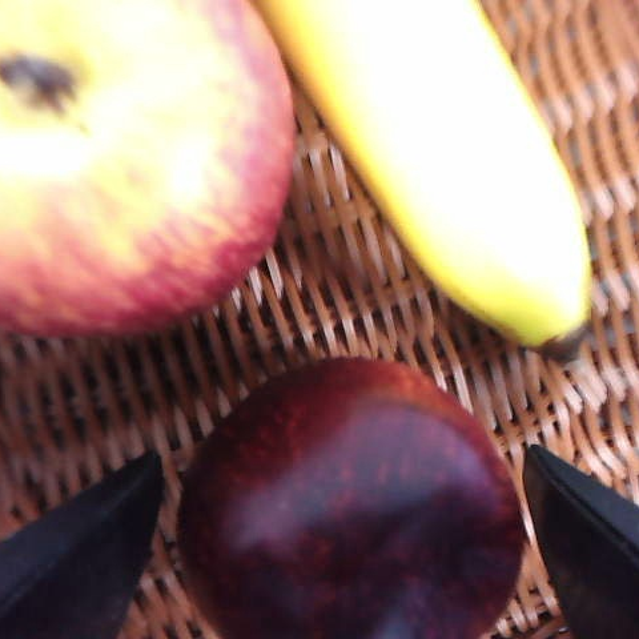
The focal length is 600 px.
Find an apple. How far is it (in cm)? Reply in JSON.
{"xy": [349, 511], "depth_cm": 9.1}
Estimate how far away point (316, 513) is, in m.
0.091
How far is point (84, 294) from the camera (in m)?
0.088
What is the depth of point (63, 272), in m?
0.085
